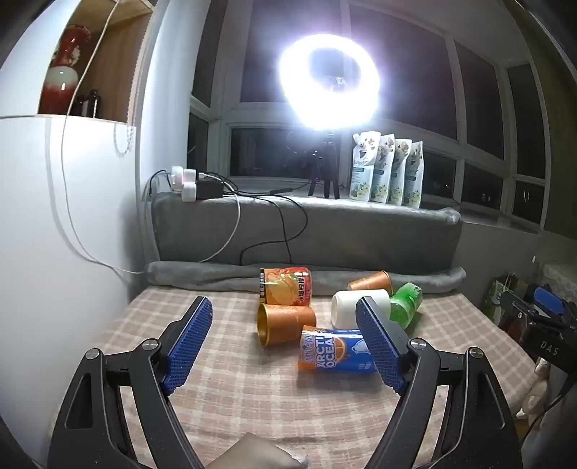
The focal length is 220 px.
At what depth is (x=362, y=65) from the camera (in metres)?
0.445

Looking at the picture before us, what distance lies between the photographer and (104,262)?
35.8cm

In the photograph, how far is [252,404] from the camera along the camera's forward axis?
22.3 cm

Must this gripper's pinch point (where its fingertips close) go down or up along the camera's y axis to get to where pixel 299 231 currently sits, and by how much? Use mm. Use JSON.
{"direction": "up", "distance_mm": 56}

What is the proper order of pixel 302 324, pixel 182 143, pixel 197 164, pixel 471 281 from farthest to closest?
pixel 197 164, pixel 182 143, pixel 471 281, pixel 302 324

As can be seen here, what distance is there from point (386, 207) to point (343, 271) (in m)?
0.190

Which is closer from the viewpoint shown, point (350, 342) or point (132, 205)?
point (350, 342)

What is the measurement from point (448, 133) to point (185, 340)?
1753 mm

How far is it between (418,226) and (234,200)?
0.454 metres

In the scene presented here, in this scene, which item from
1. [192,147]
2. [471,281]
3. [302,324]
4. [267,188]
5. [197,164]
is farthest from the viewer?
[267,188]

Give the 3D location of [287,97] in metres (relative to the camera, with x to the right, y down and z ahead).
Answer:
(0.008, -0.367, 0.484)

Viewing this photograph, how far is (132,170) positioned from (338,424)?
2.109 ft

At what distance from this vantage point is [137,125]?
1.355ft

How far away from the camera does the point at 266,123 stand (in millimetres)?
1102

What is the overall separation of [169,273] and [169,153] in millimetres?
396

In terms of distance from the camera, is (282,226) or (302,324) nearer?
(302,324)

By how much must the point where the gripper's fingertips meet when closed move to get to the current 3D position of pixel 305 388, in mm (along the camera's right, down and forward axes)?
(29, 166, 122)

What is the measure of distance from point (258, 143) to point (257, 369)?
118.0 centimetres

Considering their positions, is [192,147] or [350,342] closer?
[350,342]

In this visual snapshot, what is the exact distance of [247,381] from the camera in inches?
10.19

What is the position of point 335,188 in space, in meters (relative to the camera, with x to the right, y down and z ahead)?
(0.135, -0.139, 0.568)

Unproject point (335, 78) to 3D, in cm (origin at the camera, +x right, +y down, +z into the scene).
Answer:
(14.5, -46.1, 49.6)

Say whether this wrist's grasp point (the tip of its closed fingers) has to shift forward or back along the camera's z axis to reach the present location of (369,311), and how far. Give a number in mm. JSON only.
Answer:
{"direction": "back", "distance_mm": 32}

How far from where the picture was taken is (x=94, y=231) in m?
0.325

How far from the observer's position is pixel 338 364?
0.260 meters

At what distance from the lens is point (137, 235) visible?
19.29 inches

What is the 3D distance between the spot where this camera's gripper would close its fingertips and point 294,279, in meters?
0.276
